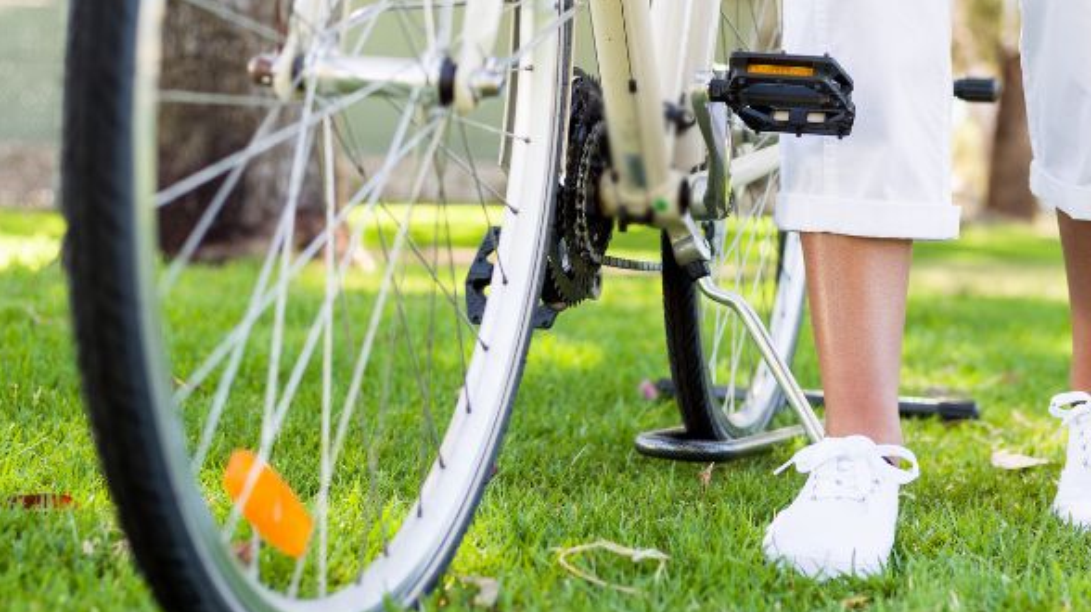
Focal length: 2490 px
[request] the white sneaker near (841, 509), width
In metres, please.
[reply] Approx. 0.10 meters.
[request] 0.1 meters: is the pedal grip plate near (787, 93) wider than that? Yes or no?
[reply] No.
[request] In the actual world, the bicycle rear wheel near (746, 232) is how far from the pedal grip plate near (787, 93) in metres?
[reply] Approx. 0.58 meters.
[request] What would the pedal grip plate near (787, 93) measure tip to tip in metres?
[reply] Approx. 0.11 meters.
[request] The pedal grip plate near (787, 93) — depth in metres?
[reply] Approx. 1.92 meters.
